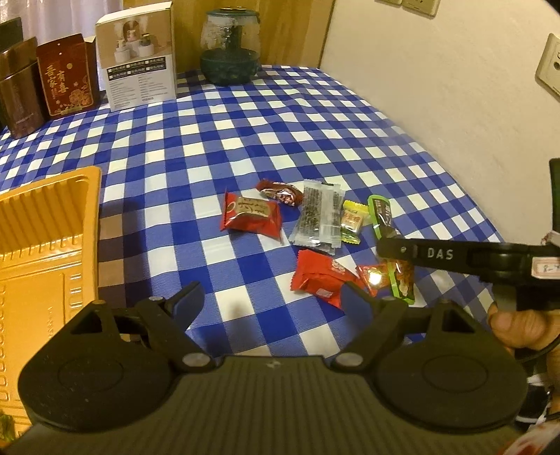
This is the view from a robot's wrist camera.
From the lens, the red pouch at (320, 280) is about 8 in away.
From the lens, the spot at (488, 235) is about 12 in away.
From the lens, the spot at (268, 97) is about 18 in away.
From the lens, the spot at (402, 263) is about 9 in away.
